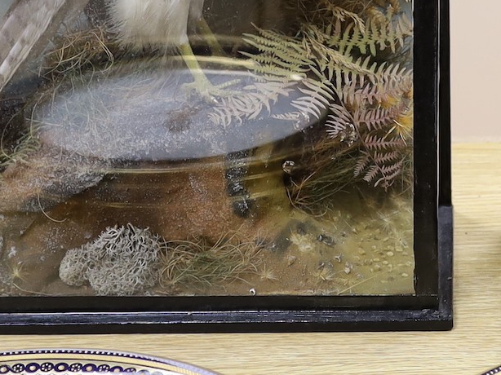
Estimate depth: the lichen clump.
98.4 centimeters.
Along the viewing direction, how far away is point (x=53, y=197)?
98.2 centimeters.
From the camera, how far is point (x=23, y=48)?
95.7 centimeters.
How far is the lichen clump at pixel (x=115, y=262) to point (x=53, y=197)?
4.8 centimeters.
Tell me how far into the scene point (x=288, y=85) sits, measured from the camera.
96.3 centimeters.
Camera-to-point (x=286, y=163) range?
97.4 centimeters.
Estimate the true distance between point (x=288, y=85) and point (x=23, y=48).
13.9 centimeters.
